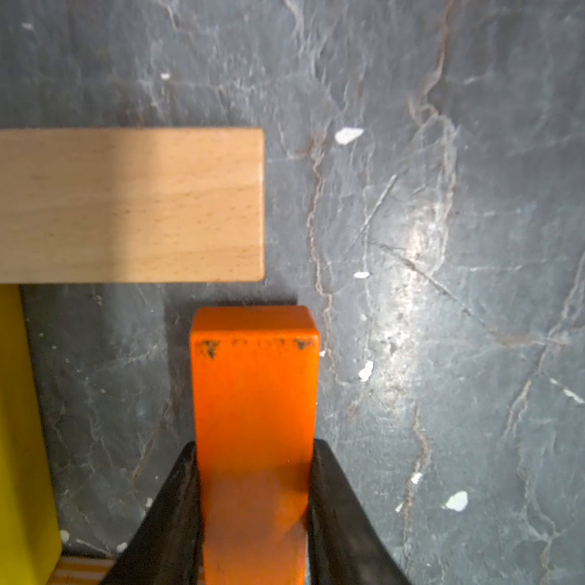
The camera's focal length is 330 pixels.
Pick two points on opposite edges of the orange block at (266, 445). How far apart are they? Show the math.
Physical size: about 2.8 cm
Endpoints: (197, 445), (313, 445)
Size in the image = 313 - 197 = 116 px
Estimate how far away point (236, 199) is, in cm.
6.6
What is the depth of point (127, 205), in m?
0.067
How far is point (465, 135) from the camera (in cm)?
7.6
